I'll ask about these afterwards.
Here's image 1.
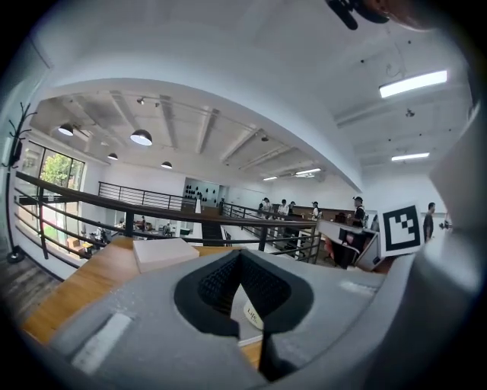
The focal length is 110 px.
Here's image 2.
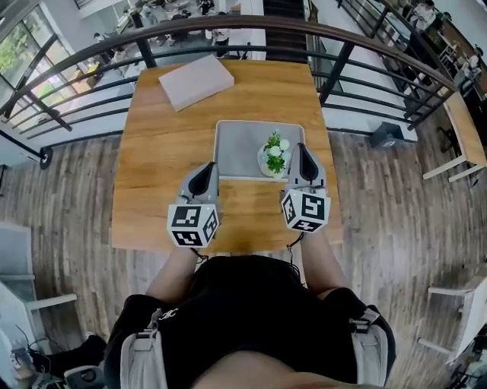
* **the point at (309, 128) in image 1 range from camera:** 165 centimetres
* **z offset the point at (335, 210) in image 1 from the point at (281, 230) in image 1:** 162 centimetres
